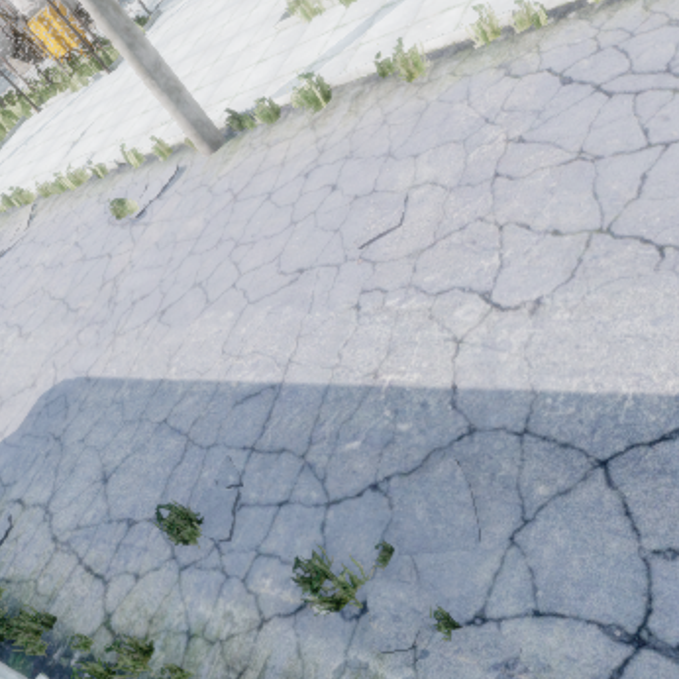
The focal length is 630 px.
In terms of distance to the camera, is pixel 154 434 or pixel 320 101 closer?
pixel 154 434

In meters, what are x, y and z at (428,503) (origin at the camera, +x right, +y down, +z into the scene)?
(0.64, 1.19, 4.38)

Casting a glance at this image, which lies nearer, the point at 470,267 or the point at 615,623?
the point at 615,623

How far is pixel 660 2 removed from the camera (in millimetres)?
6879

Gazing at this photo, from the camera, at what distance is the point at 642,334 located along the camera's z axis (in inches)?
174

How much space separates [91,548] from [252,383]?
7.70 feet

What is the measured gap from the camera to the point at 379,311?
6.15m

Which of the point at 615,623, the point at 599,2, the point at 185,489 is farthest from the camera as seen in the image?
the point at 599,2

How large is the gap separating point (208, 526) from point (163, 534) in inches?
24.0

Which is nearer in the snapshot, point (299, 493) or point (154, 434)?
point (299, 493)

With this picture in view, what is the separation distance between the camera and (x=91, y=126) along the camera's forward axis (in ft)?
58.7

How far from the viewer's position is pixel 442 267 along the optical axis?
6055mm

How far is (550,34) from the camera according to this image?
25.2 feet

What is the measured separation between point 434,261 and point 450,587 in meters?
3.25

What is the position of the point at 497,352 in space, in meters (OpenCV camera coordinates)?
(1.26, 0.13, 5.02)

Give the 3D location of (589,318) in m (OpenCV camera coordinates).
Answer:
(1.88, -0.13, 4.75)

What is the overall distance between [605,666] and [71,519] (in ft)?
18.5

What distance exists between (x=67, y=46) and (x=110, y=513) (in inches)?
849

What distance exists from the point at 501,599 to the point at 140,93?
16.7 metres

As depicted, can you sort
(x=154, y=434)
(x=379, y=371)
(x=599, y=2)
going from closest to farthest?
(x=379, y=371)
(x=154, y=434)
(x=599, y=2)

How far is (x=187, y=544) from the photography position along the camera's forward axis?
5429 millimetres

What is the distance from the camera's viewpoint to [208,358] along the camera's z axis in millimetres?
7285

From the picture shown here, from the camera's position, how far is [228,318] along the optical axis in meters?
7.60
